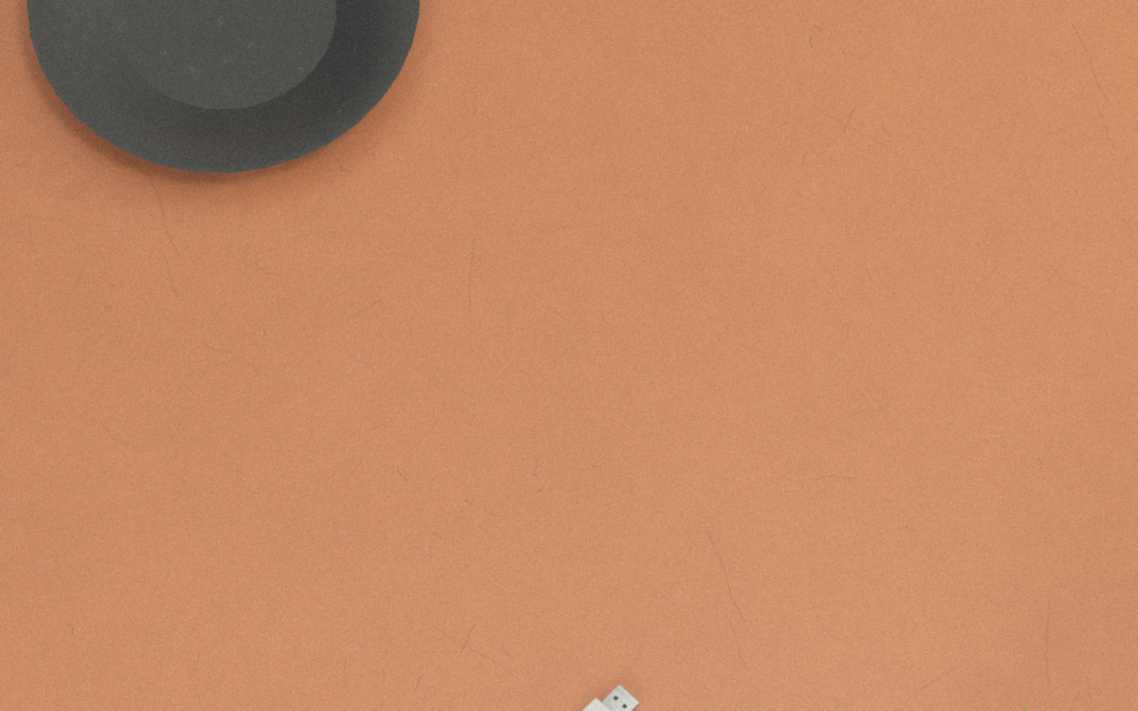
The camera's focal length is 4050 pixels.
> From where this photo was taken, how far away is the spot at pixel (220,65)? Reply in plain English.
Its depth is about 185 centimeters.
> I'm wondering how far the spot at pixel (208,171) is from the spot at pixel (834,263). Reply in plain English.
Roughly 28 centimeters.
> Can you tell how far the spot at pixel (359,19) is from the camera? Reply in plain English.
Depth: 185 centimeters.
